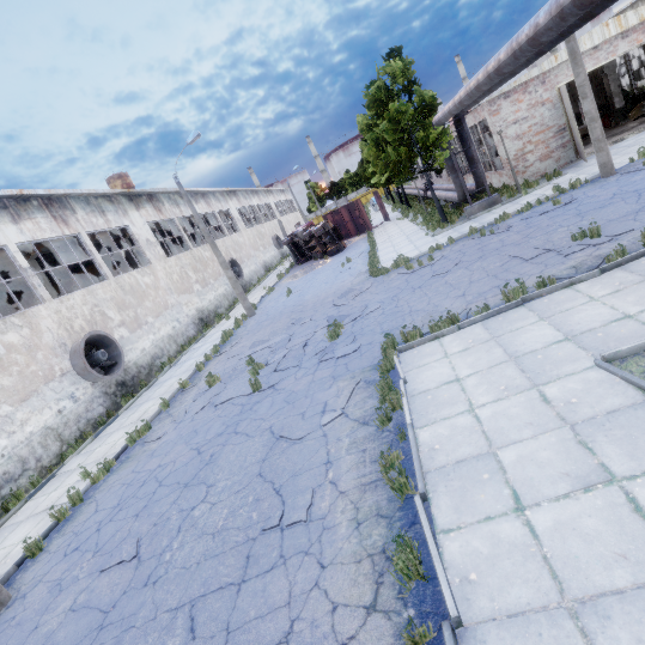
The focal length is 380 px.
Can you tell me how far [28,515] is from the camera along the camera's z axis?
11053 mm

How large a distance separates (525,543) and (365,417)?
3722 millimetres

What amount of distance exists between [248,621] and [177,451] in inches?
242

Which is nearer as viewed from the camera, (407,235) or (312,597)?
(312,597)

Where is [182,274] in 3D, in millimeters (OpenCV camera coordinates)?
(-9576, -3360, 26358)

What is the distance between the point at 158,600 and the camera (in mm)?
5719

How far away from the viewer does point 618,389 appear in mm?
5102

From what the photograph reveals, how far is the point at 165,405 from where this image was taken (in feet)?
46.0

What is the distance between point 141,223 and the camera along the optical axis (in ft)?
79.7

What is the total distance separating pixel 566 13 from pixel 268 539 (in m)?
9.90

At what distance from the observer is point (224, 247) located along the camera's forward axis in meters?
34.7

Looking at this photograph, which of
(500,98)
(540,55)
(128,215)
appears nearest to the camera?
(540,55)

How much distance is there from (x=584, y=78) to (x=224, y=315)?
78.3ft

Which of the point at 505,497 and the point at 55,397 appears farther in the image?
the point at 55,397

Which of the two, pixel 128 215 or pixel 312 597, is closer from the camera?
pixel 312 597

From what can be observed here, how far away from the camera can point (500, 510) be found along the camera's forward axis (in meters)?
4.39

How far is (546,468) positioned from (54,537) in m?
10.3

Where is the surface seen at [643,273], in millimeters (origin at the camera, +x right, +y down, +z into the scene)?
(6288, -979, 7315)

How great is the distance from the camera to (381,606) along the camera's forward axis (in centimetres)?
410

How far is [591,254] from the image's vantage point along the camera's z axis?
30.0 ft

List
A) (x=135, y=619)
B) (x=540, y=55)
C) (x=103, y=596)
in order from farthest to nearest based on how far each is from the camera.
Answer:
(x=540, y=55), (x=103, y=596), (x=135, y=619)

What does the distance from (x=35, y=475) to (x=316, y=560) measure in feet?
41.5

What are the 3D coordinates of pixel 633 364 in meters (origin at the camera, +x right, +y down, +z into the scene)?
(4.42, 0.58, 5.36)
